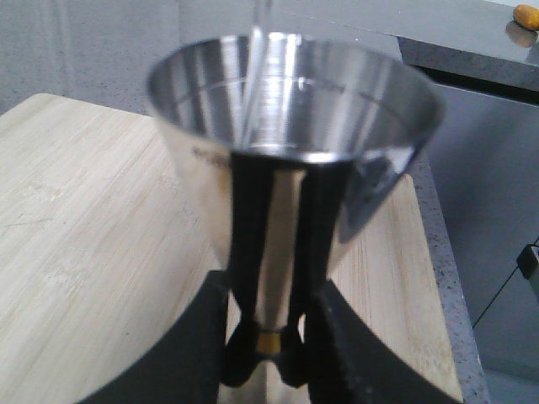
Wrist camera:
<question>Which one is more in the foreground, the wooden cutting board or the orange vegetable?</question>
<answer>wooden cutting board</answer>
